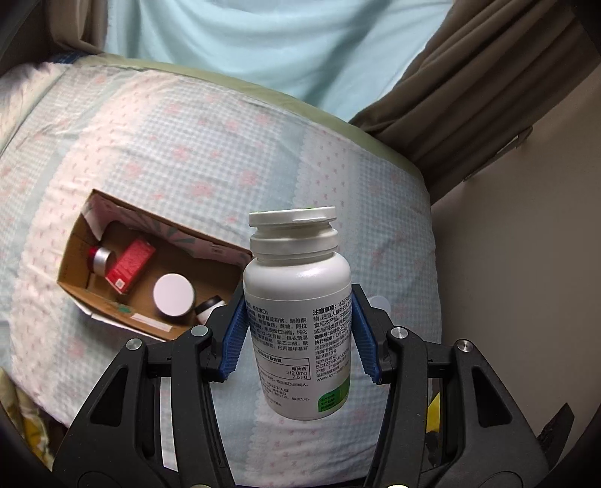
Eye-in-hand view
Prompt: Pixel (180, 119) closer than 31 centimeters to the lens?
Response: no

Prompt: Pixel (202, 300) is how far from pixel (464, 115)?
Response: Looks like 89.5 centimeters.

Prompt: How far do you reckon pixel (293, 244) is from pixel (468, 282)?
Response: They're about 83.8 centimeters apart.

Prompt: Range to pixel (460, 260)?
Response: I'd estimate 70.4 centimeters.

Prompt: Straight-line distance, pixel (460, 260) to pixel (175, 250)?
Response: 88.6 centimeters

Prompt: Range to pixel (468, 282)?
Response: About 64.4 centimeters from the camera.

